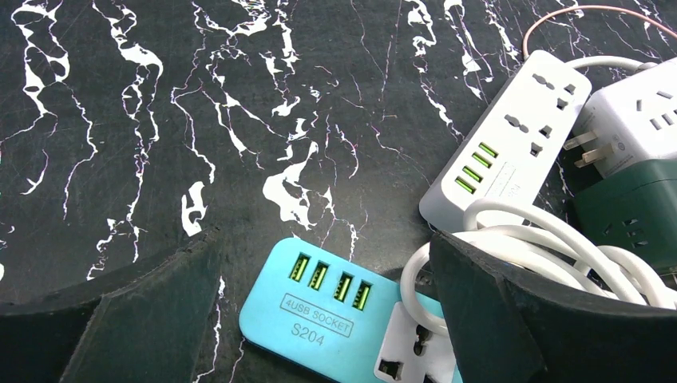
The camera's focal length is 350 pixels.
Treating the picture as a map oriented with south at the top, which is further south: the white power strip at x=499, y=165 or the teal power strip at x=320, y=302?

the white power strip

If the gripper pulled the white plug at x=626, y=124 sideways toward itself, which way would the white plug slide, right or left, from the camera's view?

left

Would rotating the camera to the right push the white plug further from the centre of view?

no

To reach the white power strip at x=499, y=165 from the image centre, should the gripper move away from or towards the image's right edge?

towards

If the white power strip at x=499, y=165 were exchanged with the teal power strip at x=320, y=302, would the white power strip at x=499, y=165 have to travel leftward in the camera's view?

yes

